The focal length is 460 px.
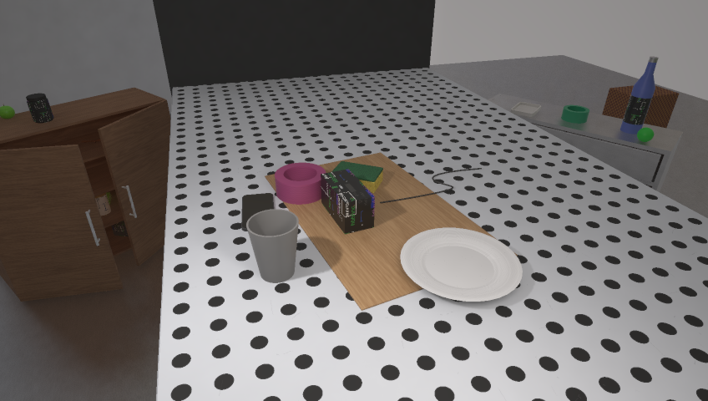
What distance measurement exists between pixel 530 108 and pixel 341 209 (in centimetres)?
158.3

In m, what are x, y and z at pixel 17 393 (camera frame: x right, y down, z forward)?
(-1.189, 0.682, 1.615)

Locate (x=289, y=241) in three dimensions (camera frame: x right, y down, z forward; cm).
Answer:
(-10.5, 6.6, 74.6)

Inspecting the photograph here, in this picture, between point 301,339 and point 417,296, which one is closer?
point 301,339

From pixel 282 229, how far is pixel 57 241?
157.4cm

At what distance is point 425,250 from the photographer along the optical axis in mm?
856

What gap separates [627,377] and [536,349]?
0.118 metres

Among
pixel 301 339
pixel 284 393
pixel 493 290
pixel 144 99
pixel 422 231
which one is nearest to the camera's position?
pixel 284 393

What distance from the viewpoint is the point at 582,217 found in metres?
0.979

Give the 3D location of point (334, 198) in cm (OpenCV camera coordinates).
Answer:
(-4.0, -0.4, 92.7)

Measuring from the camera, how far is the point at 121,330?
187.7 centimetres

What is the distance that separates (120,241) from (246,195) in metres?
1.694

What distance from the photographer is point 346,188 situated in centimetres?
92.4

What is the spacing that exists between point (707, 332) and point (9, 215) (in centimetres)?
221.4

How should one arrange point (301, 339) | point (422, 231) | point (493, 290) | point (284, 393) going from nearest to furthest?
point (284, 393), point (301, 339), point (493, 290), point (422, 231)

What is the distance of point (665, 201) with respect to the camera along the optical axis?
1.040 meters

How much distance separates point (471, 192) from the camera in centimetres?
107.1

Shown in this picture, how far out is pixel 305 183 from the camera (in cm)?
99.7

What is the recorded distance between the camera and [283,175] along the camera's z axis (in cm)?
103.1

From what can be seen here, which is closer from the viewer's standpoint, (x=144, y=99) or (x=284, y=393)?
(x=284, y=393)

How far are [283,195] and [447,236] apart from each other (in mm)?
369

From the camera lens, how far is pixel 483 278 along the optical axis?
2.596 ft
